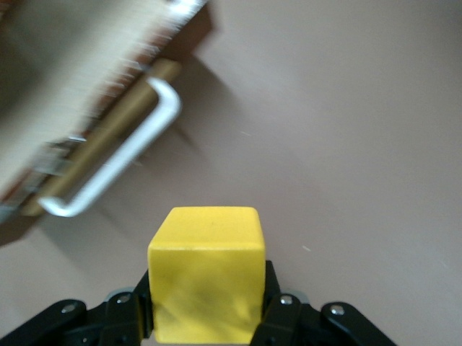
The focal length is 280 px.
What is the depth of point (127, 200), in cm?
42.0
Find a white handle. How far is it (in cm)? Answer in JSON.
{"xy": [166, 112], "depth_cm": 25.8}
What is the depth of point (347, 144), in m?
0.395
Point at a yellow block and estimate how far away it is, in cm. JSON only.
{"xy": [206, 251], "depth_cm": 11.9}
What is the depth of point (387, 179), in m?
0.393
